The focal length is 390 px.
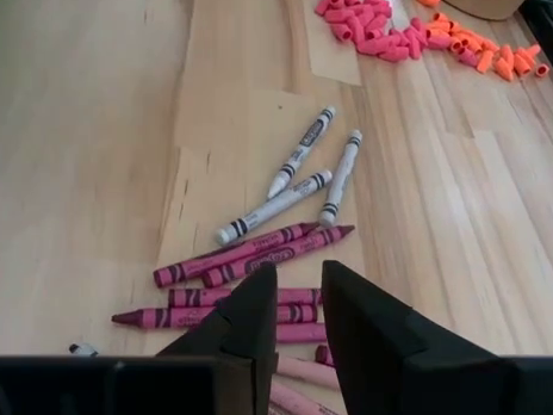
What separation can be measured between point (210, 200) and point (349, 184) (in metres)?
0.090

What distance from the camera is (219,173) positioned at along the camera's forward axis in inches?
8.57

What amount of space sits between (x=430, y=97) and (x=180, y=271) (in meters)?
0.258

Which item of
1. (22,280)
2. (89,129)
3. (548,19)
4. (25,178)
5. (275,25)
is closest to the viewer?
(22,280)

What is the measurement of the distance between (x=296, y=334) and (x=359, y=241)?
2.82 inches

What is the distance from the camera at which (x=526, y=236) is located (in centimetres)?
27.0

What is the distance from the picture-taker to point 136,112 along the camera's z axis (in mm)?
221

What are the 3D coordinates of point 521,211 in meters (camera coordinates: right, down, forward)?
(0.178, 0.003, 0.282)

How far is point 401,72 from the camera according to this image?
32.9 cm

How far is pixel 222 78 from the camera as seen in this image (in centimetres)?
25.8

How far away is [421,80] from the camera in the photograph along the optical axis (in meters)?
0.332

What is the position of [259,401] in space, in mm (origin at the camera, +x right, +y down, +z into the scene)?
(-3, 37, 74)

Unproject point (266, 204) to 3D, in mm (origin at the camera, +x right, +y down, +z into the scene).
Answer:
(-6, -2, 212)

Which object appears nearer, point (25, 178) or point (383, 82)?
point (25, 178)

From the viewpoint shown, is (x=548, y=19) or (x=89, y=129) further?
(x=548, y=19)

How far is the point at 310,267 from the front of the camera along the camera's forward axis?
0.668 feet

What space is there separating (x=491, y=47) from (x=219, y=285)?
0.369m

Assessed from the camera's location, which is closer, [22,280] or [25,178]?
[22,280]

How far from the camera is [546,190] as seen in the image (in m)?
0.305

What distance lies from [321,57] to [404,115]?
0.259 ft

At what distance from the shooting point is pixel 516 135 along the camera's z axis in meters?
0.333

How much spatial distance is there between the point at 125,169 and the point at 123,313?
0.075m

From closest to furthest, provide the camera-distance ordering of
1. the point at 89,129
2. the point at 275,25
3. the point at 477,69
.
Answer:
the point at 89,129 → the point at 275,25 → the point at 477,69
